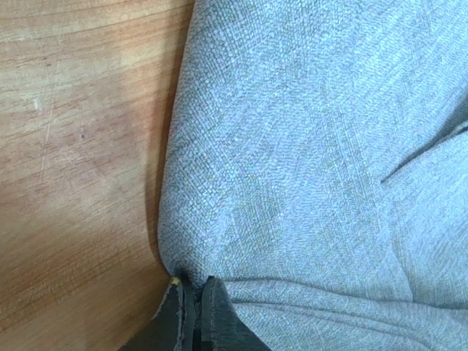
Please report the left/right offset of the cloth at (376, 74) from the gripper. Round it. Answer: Right: 3 in
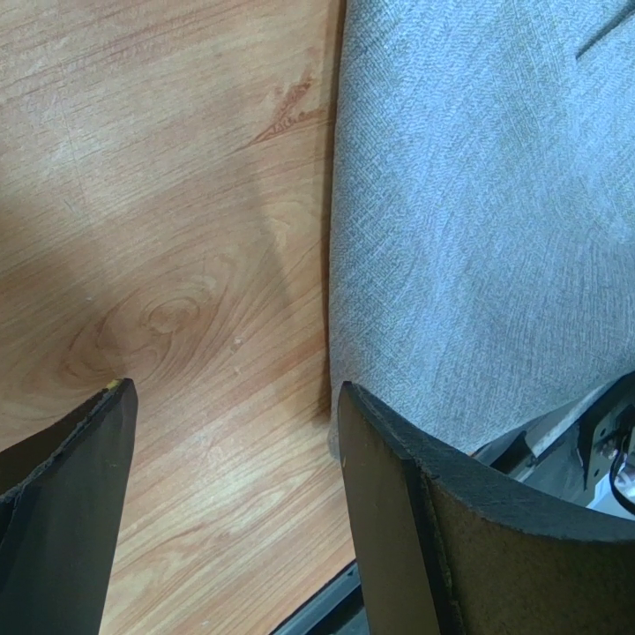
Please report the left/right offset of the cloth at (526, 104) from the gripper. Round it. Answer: Right: 4 in
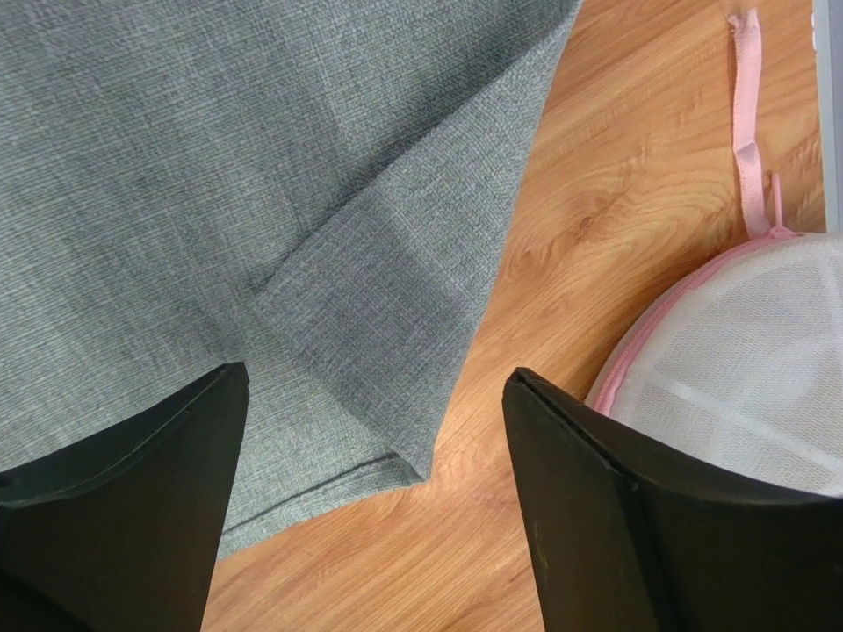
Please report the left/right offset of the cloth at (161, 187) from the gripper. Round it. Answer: Left: 2 in
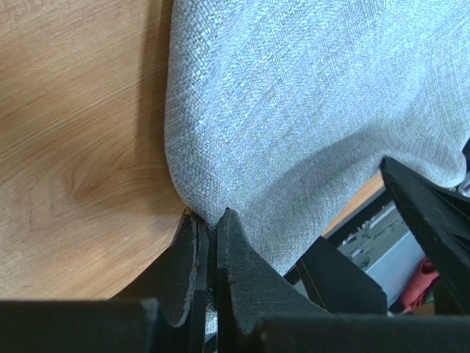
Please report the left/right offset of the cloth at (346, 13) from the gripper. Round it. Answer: Right: 2 in
